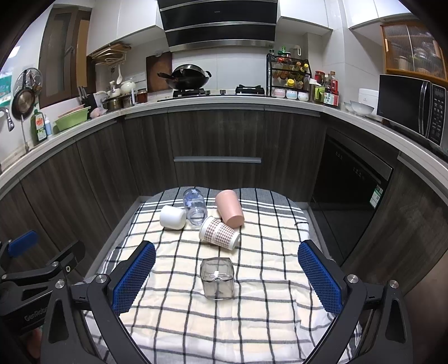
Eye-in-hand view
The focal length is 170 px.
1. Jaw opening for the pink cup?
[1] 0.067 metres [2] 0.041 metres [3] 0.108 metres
[1]
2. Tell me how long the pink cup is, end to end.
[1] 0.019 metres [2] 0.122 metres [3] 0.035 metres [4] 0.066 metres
[2]
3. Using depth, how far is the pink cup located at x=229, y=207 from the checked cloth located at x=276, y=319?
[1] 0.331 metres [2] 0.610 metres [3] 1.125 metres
[1]
